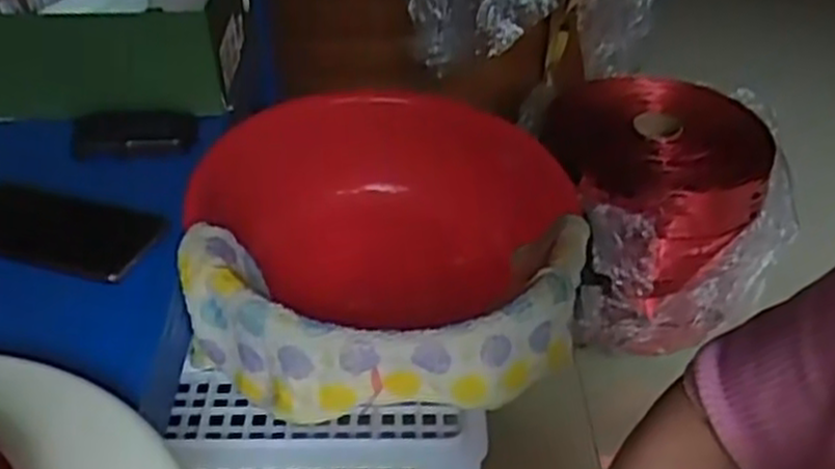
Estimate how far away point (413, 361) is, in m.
0.595
